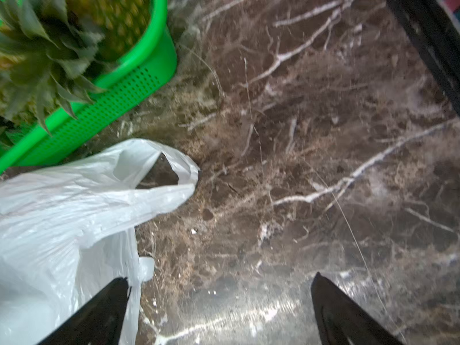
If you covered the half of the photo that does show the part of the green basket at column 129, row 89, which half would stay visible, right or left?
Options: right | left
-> right
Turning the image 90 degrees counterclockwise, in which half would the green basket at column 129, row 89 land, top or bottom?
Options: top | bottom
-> bottom
